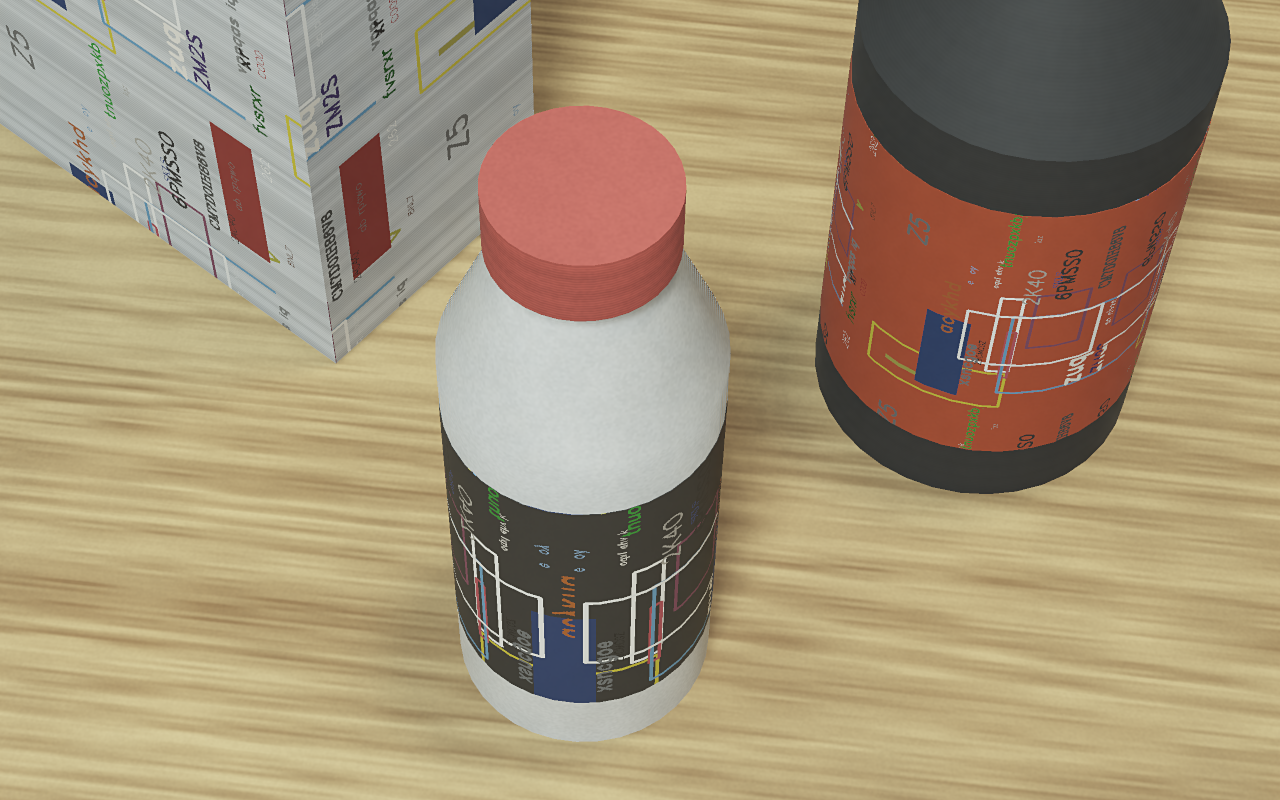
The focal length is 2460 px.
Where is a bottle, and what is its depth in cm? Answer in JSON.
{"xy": [583, 429], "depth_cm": 36.8}
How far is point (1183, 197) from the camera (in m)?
0.427
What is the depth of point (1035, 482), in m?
0.477
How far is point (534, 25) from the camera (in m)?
0.547
